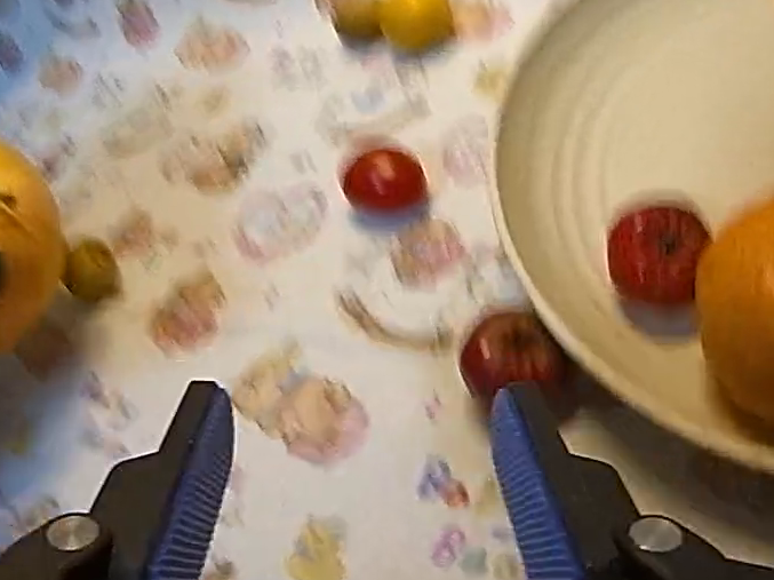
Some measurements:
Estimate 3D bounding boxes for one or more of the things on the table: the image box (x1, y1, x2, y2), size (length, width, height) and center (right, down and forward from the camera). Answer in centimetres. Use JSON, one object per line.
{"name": "red cherry tomato", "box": [342, 146, 428, 213], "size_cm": [2.4, 1.5, 1.8], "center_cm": [0.0, -3.1, 21.6]}

